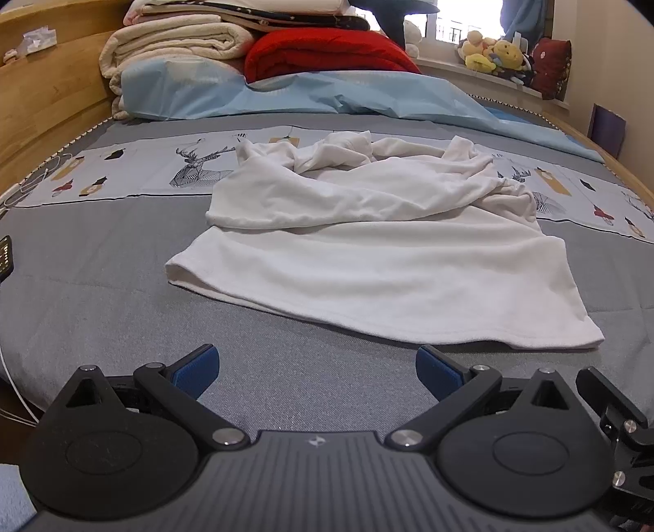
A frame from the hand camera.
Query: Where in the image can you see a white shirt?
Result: column 380, row 242
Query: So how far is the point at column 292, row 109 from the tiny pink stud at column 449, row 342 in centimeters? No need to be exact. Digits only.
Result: no tiny pink stud in view
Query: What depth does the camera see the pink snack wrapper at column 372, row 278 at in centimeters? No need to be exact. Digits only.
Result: no pink snack wrapper in view
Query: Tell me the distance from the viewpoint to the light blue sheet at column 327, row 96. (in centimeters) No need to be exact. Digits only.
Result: 77
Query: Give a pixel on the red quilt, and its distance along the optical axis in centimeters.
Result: column 327, row 53, 73 cm
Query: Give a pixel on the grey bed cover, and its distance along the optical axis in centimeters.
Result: column 123, row 287, 30 cm
